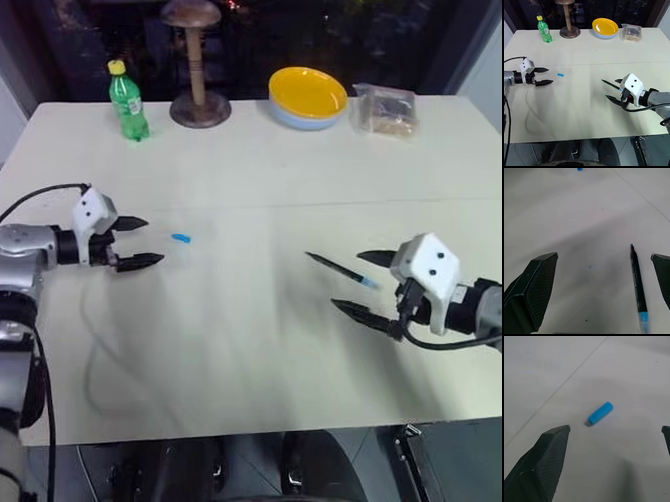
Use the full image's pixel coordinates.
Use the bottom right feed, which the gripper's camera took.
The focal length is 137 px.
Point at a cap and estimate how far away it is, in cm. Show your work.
Pixel: (600, 412)
Edge pixels: (589, 422), (611, 404)
Apparent size = sqrt((611 - 589)^2 + (422 - 404)^2) = 28 px
Real size: about 3.3 cm
Distance from the camera = focal length * real size / apparent size = 137 * 3.3 / 28 = 16.1 cm
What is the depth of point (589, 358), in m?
0.231
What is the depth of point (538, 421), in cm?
16.3
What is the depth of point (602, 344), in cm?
25.5
